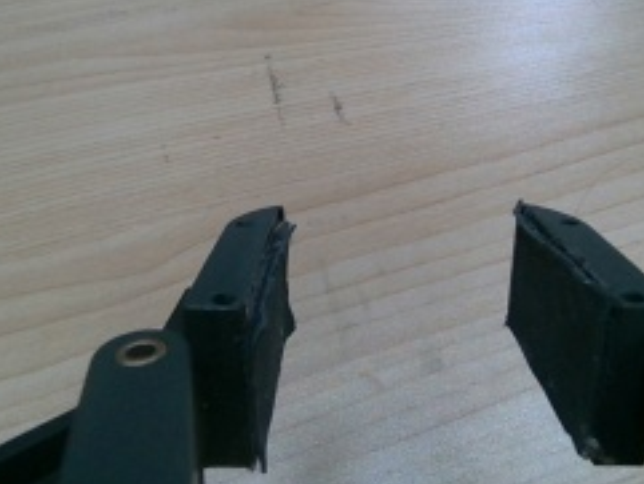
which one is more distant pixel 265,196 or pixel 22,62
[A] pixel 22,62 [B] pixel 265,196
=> [A]
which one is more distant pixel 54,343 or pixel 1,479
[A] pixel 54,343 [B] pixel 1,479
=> [A]
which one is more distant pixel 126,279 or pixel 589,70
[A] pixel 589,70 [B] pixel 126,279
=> [A]
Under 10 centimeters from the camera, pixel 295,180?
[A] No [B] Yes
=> [A]
